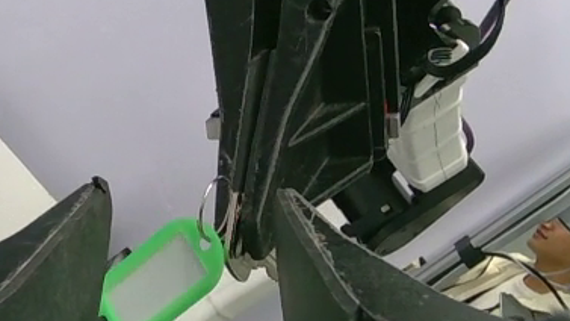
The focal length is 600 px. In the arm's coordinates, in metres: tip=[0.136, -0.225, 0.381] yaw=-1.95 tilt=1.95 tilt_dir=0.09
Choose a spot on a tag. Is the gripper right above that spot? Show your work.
Tag: pixel (176, 267)
Spot straight below the gripper: below the picture
Gap right in the picture ≈ 0.013 m
Gap up in the picture ≈ 0.002 m
Picture right, in the arm's axes = (cos(yaw), sin(yaw)) = (cos(-1.95), sin(-1.95)) = (-0.370, -0.929)
Picture up, in the arm's axes = (-sin(yaw), cos(yaw)) = (0.929, -0.370)
Move = gap right × picture right + gap up × picture up = 0.013 × (-0.370, -0.929) + 0.002 × (0.929, -0.370) = (-0.003, -0.013) m
Goal = tip + move = (0.136, -0.225) + (-0.003, -0.013) = (0.133, -0.238) m
Length of the move = √((-0.003)² + (-0.013)²) = 0.013 m
Lined up (within 0.02 m)? 0.013 < 0.02, so yes
